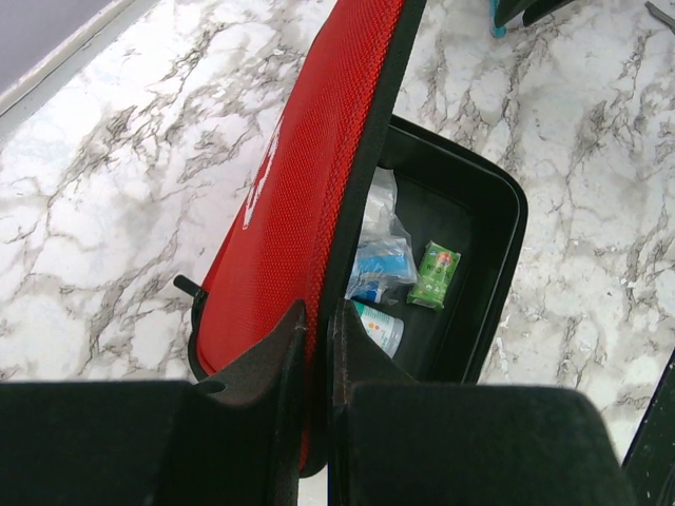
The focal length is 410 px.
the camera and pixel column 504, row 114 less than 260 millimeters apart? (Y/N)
N.

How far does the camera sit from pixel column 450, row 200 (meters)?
0.435

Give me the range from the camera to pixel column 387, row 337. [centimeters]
36.4

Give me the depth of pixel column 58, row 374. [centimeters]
37.2

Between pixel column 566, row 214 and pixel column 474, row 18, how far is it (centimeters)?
27.5

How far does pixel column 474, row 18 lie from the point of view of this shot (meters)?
0.521

